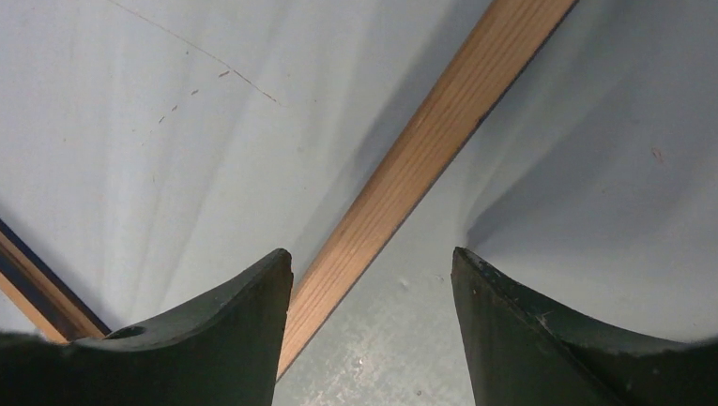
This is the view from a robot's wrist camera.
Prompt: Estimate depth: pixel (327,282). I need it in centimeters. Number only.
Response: 15.8

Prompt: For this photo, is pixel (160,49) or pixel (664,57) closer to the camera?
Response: pixel (664,57)

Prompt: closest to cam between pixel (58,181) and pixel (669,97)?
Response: pixel (669,97)

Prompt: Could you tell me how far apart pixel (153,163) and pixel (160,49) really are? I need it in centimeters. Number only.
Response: 5.6

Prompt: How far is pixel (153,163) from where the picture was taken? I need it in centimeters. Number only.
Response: 20.6

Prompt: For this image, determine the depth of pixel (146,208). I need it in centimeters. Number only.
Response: 21.6

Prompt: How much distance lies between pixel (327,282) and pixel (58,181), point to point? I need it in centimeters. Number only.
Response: 19.1

